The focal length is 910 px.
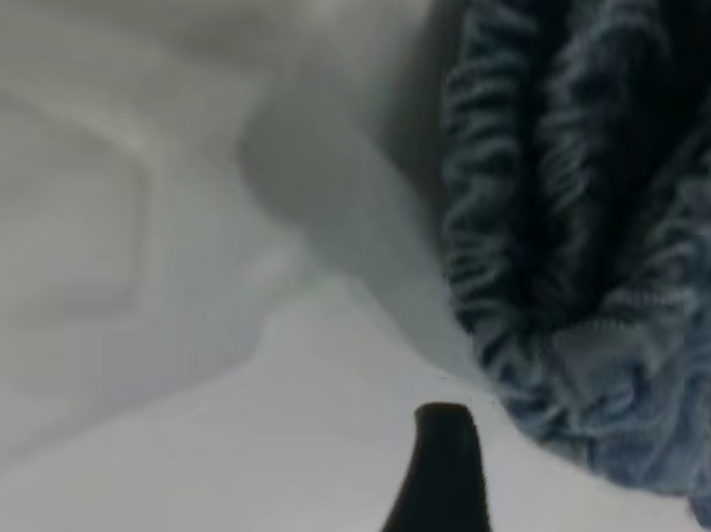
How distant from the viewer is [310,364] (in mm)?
171

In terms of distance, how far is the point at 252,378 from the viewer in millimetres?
161

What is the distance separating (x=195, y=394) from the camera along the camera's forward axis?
154 mm

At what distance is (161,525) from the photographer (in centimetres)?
16.2

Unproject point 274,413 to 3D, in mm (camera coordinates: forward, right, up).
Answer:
(169, -15, -28)

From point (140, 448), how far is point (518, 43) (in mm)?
91

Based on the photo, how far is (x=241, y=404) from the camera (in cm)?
16.2

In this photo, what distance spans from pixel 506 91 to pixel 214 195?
5.0 centimetres

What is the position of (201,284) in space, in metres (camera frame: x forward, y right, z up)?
(0.145, -0.024, -0.003)

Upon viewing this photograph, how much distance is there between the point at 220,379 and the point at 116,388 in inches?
0.73

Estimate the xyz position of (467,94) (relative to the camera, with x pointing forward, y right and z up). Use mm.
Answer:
(151, 19, 29)

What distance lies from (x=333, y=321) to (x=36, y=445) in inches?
2.23

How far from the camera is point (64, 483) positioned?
0.146 meters

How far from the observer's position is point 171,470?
15.8cm

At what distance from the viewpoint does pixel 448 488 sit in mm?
101

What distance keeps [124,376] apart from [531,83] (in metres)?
0.081

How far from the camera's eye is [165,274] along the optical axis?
0.141 meters
